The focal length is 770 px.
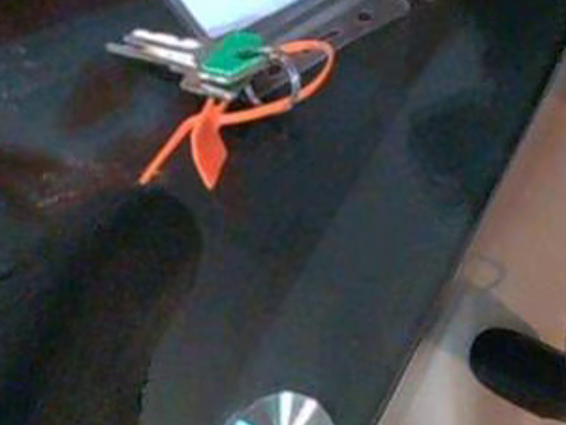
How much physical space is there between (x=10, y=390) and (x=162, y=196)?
3.8 cm

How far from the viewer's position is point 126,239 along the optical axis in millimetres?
86

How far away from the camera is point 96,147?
9.50 inches

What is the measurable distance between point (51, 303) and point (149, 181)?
0.165m

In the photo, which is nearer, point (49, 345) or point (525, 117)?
point (49, 345)

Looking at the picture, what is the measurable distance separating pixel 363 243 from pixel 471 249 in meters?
0.032

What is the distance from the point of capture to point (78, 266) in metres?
0.077

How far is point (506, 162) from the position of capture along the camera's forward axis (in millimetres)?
228

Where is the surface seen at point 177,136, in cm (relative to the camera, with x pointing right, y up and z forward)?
(-2.9, 2.2, 21.7)

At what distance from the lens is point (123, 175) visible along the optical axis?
0.777 feet

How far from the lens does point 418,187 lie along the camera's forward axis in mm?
228

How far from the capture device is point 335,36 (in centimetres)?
24.1

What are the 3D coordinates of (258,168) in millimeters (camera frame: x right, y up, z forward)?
(-7, 13, 233)

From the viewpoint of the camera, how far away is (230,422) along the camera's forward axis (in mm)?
211

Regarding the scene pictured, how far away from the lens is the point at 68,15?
0.259 m

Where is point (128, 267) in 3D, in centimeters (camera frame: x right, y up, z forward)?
(-1.7, -0.6, 8.5)

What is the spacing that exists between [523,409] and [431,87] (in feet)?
2.281

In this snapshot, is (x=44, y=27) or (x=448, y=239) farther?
(x=44, y=27)

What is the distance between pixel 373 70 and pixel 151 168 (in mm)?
75

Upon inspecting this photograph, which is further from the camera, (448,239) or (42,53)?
(42,53)

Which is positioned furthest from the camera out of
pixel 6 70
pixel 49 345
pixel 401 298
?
pixel 6 70

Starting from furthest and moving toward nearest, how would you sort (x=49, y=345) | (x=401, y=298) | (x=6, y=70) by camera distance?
(x=6, y=70), (x=401, y=298), (x=49, y=345)

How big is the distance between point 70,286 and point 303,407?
14.5 cm
